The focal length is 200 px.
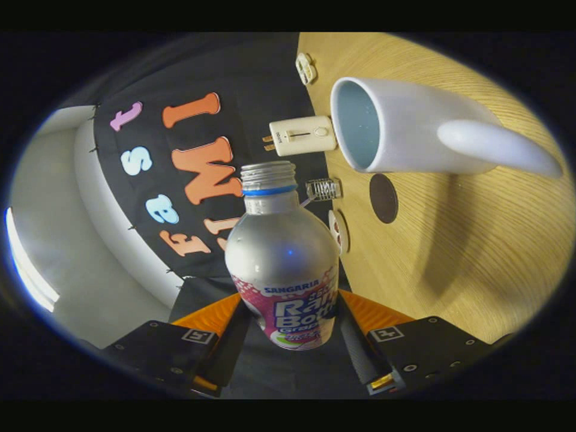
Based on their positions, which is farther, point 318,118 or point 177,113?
point 177,113

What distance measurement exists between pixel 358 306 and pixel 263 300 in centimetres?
6.1

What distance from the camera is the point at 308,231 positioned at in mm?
97

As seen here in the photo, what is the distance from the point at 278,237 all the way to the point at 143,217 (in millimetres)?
1284

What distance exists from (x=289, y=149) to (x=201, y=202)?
68.5 centimetres

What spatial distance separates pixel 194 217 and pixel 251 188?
3.546 feet

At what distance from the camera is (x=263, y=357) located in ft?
2.92

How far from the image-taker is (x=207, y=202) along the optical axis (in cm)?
99.1

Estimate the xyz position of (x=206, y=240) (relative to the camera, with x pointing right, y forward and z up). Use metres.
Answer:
(-0.518, 1.159, -0.177)

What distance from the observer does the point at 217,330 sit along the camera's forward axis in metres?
0.08

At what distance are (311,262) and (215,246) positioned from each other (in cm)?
121.9

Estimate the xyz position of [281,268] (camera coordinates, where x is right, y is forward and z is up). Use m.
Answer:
(-0.003, 0.089, -0.028)

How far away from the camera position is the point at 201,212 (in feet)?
3.36

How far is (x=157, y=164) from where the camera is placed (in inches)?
32.08

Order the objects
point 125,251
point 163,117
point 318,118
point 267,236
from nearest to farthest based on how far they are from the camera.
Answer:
1. point 267,236
2. point 318,118
3. point 163,117
4. point 125,251

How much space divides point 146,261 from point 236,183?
1299 millimetres

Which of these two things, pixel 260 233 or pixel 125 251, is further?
pixel 125 251

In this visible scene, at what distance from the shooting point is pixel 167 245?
1.16m

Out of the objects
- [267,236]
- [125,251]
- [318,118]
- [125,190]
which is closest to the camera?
[267,236]

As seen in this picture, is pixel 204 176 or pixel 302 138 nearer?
pixel 302 138

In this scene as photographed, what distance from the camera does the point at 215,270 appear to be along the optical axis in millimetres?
1347

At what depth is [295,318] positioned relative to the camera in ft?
0.34

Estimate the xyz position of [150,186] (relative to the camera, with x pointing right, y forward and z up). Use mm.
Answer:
(-758, 884, 198)
